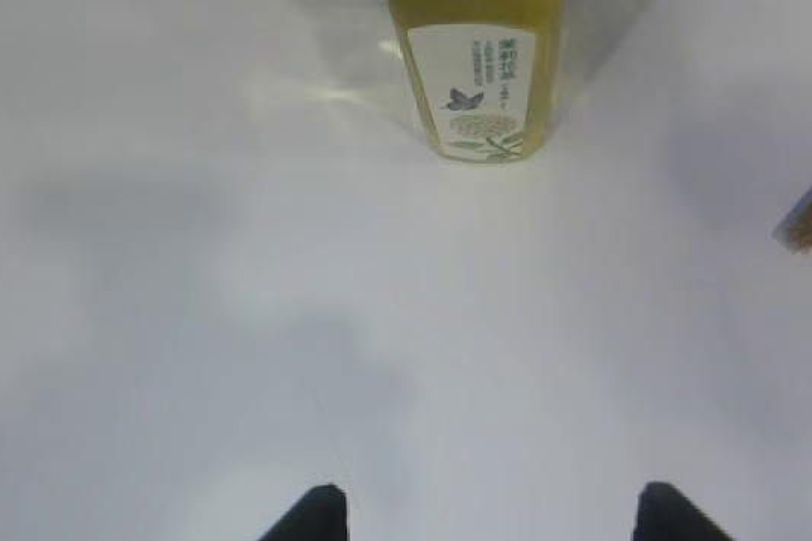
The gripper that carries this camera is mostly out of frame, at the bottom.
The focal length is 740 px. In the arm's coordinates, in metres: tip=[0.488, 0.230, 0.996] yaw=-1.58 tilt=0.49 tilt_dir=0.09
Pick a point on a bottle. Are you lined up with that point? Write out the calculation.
Bottle: at (479, 56)
Going straight down, the gripper lands at: (506, 466)
Error right in the image ≈ -0.009 m
Error up in the image ≈ 0.145 m
Image right, in the arm's axes = (cos(yaw), sin(yaw)) = (cos(-1.58), sin(-1.58)) = (-0.009, -1.000)
Image up, in the arm's axes = (-sin(yaw), cos(yaw)) = (1.000, -0.009)
Move = error right × image right + error up × image up = -0.009 × (-0.009, -1.000) + 0.145 × (1.000, -0.009) = (0.145, 0.008) m
New position = tip + move = (0.488, 0.230) + (0.145, 0.008) = (0.633, 0.238) m
Length of the move = √(0.145² + 0.008²) = 0.145 m
Lined up (within 0.02 m)? 0.145 ≥ 0.02, so no
